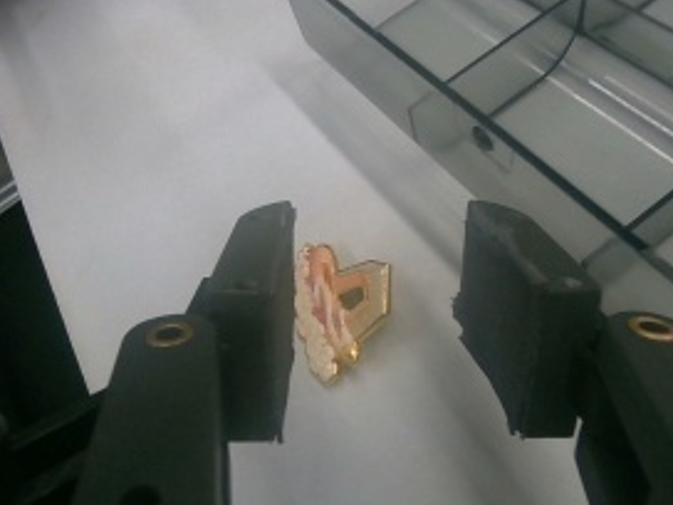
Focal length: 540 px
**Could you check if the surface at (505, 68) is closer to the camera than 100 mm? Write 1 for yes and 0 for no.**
0

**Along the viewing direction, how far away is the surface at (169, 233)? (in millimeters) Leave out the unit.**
170

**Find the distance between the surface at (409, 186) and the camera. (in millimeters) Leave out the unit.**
155

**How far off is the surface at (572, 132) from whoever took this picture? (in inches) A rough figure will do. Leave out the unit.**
6

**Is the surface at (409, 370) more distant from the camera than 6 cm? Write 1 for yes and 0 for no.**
1

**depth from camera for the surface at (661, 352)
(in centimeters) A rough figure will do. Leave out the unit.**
6

